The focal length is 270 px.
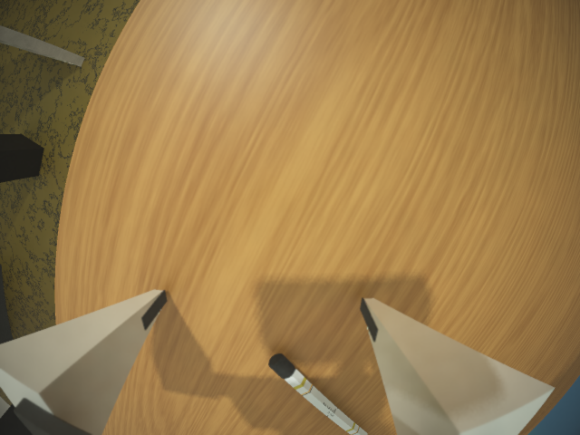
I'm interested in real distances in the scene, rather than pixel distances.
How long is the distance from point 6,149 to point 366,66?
4.727 ft

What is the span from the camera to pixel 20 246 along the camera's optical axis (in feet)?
3.38

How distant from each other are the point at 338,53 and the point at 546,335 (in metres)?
0.25

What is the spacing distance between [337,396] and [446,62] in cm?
17.3

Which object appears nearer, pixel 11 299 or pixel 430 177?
pixel 430 177

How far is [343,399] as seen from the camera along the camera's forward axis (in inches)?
4.87

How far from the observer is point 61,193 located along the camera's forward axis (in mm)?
976

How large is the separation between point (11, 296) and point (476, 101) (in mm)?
2446

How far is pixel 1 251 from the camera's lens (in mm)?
1035

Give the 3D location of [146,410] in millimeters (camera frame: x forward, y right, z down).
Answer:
(126, -96, 128)

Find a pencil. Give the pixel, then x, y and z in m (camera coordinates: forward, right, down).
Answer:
(312, 393), at (0.112, 0.011, 0.087)

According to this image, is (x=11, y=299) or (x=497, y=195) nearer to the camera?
(x=497, y=195)

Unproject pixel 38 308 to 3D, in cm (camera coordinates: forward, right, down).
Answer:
(113.0, -167.3, 60.6)

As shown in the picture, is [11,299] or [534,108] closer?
[534,108]

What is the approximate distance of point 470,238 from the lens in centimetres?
10.4

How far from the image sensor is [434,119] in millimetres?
91

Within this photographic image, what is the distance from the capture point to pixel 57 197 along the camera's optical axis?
3.211 feet

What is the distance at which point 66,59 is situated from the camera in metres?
0.72
